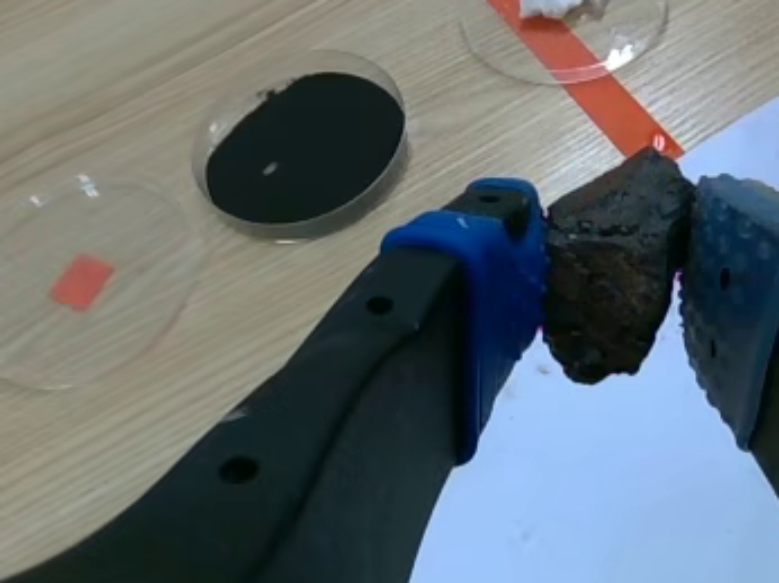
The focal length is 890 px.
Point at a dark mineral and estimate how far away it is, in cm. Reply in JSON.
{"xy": [618, 239], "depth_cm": 14.0}
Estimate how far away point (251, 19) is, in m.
0.410
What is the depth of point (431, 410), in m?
0.109
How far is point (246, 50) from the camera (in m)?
0.399
